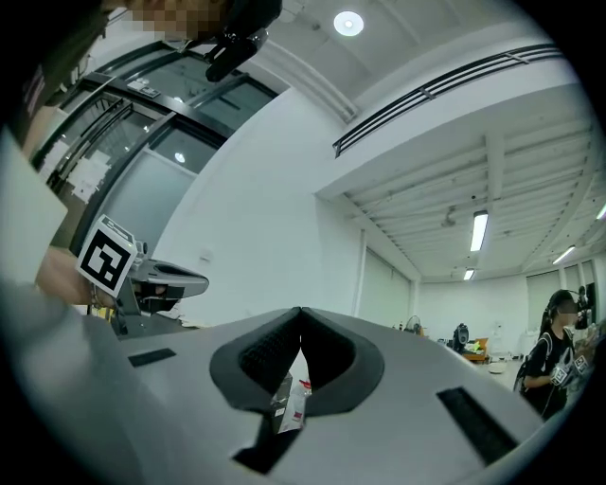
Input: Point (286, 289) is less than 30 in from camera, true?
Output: no
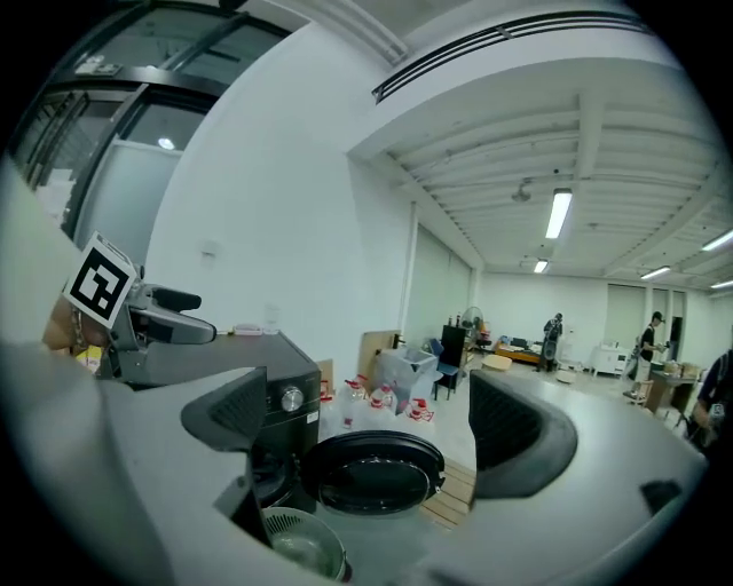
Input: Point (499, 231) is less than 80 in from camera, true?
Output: no
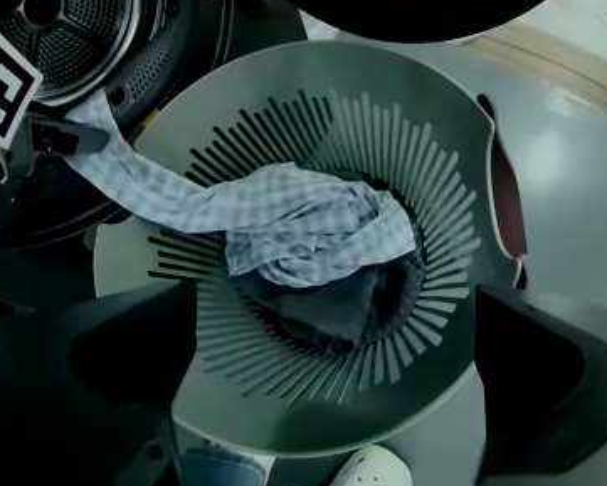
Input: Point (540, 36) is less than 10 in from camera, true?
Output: no
